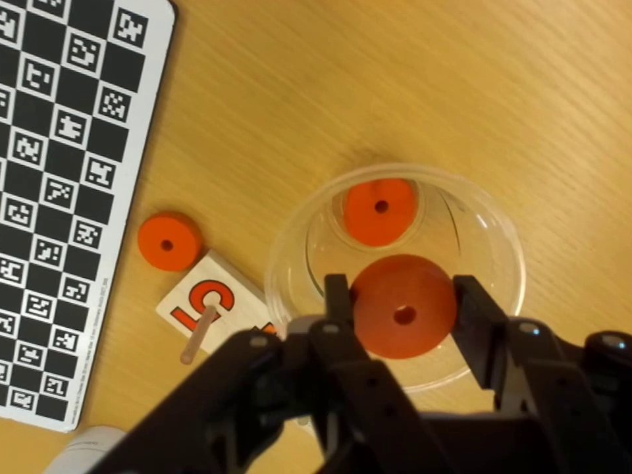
From the surface at (16,174) to the surface at (453,71) it is 24.5 centimeters.
Straight-line distance, the surface at (82,421) to the surface at (555,232): 34.4 centimeters.
Between the surface at (453,71) and the surface at (600,451), the one closer to the camera is the surface at (600,451).
The camera sees the surface at (82,421) at a depth of 35.0 centimeters.
